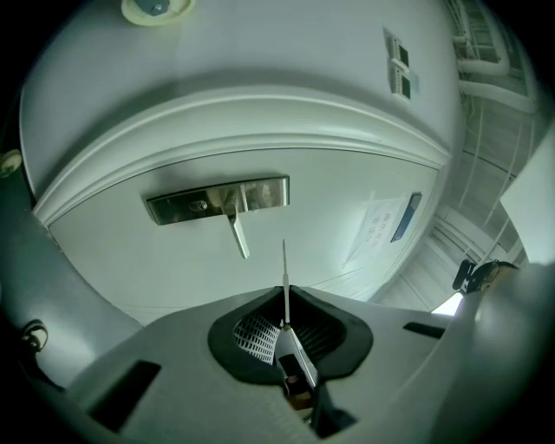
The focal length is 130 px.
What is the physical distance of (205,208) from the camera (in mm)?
261

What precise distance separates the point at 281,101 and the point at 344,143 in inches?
6.74

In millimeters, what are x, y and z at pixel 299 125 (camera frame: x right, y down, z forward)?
(34, -182, 217)

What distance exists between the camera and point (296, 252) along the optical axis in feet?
1.40

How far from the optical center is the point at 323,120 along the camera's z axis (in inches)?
8.54

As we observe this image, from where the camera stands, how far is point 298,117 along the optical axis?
205 millimetres

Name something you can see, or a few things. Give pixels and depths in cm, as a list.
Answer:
- plate (217, 197): 25.6 cm

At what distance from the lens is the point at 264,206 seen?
0.978 ft

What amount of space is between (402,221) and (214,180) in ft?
2.65

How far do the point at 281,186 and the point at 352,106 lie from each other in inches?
9.08

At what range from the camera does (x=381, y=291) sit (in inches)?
48.26

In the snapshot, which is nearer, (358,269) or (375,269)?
(358,269)

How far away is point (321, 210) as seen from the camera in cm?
35.8

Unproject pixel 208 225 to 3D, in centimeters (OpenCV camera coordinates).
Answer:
(-17.8, 1.0, 29.5)

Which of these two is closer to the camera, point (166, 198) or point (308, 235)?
point (166, 198)

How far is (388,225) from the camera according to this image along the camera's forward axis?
1.641ft

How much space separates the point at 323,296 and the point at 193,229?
324mm

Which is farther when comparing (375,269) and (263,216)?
(375,269)
